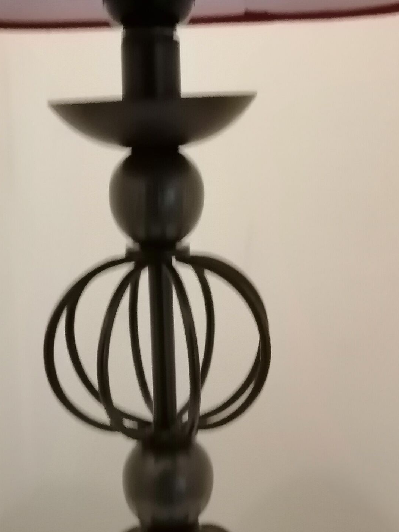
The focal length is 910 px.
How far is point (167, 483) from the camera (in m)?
0.429
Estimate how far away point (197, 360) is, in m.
0.391
